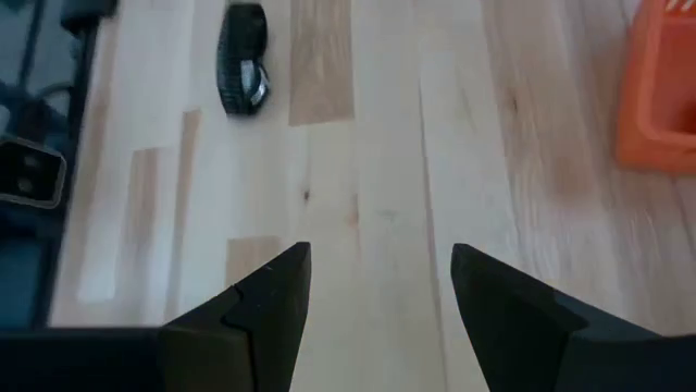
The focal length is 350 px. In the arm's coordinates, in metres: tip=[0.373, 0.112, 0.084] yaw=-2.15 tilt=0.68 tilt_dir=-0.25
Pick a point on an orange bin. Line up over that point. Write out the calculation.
Orange bin: at (656, 143)
Spot straight below the gripper: (410, 276)
Gap right in the picture ≈ 0.102 m
Gap up in the picture ≈ 0.045 m
Picture right, in the arm's axes = (cos(yaw), sin(yaw)) = (cos(-2.15), sin(-2.15)) = (-0.547, -0.837)
Picture up, in the arm's axes = (-sin(yaw), cos(yaw)) = (0.837, -0.547)
Move = gap right × picture right + gap up × picture up = 0.102 × (-0.547, -0.837) + 0.045 × (0.837, -0.547) = (-0.018, -0.110) m
Goal = tip + move = (0.373, 0.112) + (-0.018, -0.110) = (0.355, 0.002) m
Length of the move = √((-0.018)² + (-0.110)²) = 0.111 m
Lined up to begin with (within 0.02 m)? 0.111 ≥ 0.02, so no
